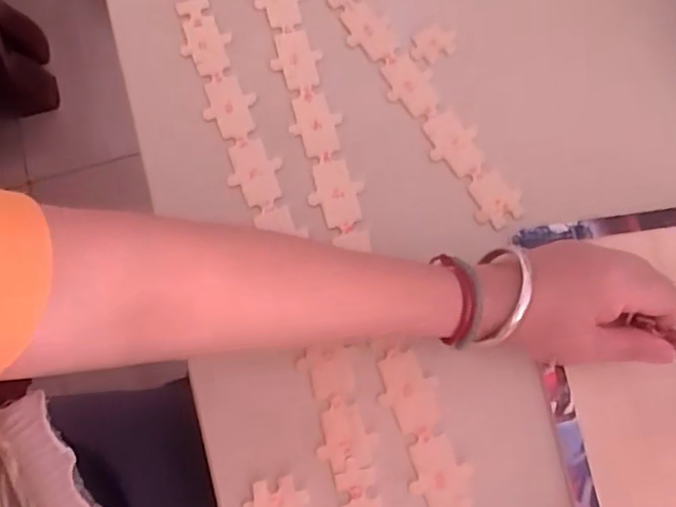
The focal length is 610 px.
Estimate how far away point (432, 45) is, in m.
0.45
